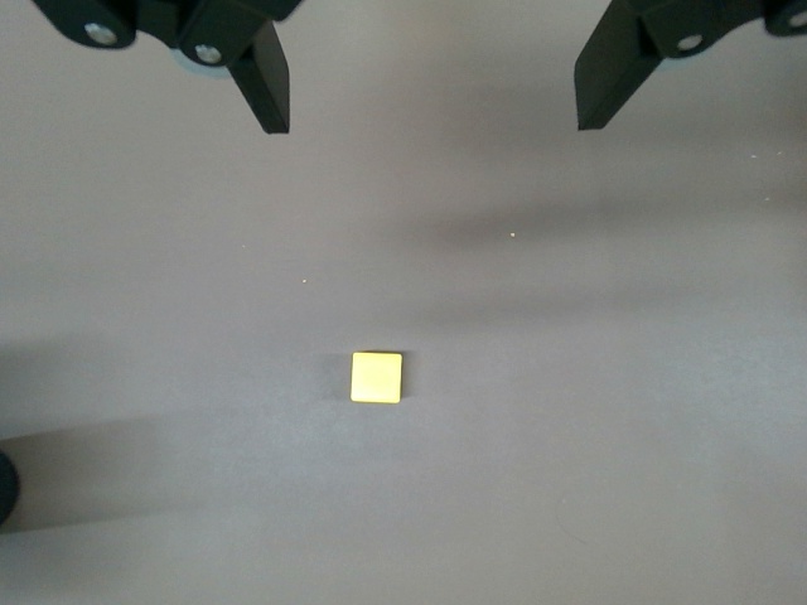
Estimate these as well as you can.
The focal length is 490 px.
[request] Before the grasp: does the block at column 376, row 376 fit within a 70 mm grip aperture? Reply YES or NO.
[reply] YES
